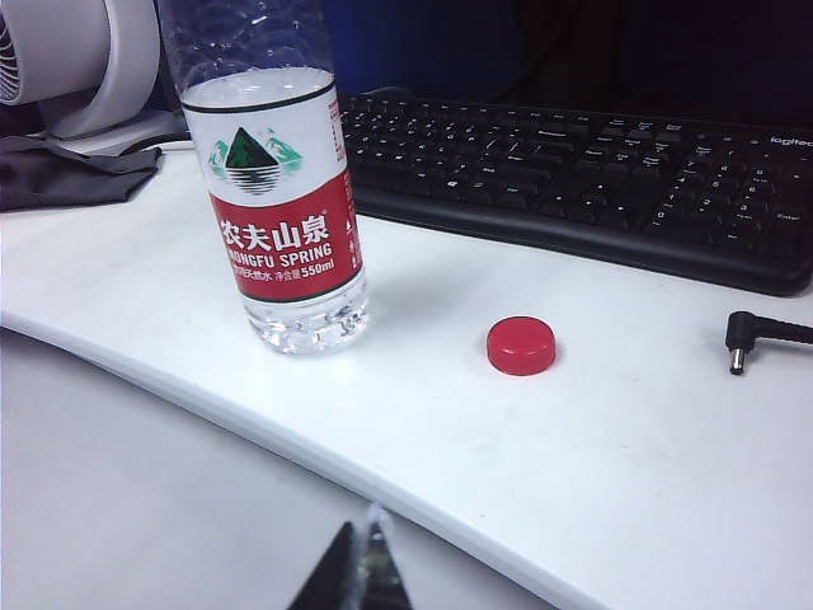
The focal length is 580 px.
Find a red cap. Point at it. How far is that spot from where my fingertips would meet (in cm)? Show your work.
Where the fingertips would meet: at (359, 528), depth ≈ 9.6 cm
Red cap: at (521, 342), depth ≈ 26.6 cm
Forward = object depth - fingertip depth = 26.6 - 9.6 = 17.0 cm
Right of the fingertips ≈ 5.9 cm
Down from the fingertips ≈ -1.9 cm
Total distance = sqrt(forward^2 + right^2 + down^2) = sqrt(17.0^2 + 5.9^2 + (-1.9)^2) = 18.1 cm
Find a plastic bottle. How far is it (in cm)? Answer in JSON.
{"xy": [249, 60], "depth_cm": 21.3}
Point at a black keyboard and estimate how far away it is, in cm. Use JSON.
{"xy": [692, 200], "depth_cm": 33.1}
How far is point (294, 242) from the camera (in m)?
0.252
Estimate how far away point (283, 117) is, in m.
0.223
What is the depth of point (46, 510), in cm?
24.4
